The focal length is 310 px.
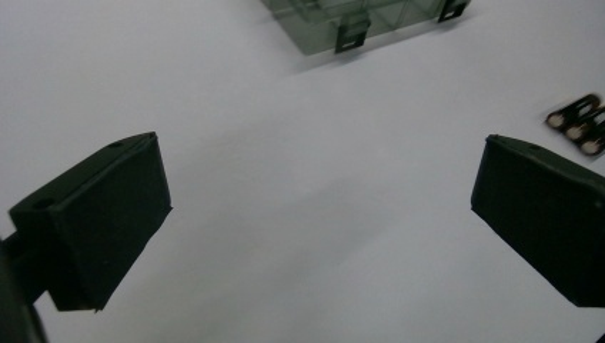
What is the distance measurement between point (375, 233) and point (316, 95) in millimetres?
110

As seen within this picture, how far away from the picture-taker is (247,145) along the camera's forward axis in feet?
0.659

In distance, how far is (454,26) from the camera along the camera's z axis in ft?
0.971

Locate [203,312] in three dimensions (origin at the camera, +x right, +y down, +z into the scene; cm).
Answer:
(-4.7, 6.8, 14.9)

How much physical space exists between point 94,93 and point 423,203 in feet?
0.749

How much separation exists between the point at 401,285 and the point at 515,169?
0.361 feet

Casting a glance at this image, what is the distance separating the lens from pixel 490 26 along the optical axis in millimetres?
302

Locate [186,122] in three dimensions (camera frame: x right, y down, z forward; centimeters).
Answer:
(-7.6, -3.2, 20.4)

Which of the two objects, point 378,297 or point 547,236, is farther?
point 378,297

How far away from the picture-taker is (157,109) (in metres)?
0.207

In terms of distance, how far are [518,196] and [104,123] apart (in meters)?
0.219

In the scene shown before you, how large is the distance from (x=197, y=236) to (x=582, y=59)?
372 mm

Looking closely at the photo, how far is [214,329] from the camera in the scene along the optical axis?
5.74 inches

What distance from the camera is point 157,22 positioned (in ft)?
0.826

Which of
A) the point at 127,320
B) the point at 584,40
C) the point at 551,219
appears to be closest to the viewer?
the point at 551,219

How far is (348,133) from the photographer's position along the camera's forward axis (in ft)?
0.706

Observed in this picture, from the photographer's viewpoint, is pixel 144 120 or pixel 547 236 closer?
pixel 547 236

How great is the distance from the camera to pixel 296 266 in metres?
0.165

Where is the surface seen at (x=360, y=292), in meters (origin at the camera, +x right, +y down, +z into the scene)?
(0.031, 0.064, 0.162)

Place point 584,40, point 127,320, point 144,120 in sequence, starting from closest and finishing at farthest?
point 127,320, point 144,120, point 584,40

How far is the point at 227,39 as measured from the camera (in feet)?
0.824

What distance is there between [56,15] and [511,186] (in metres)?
0.321

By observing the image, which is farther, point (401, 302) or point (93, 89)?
point (93, 89)
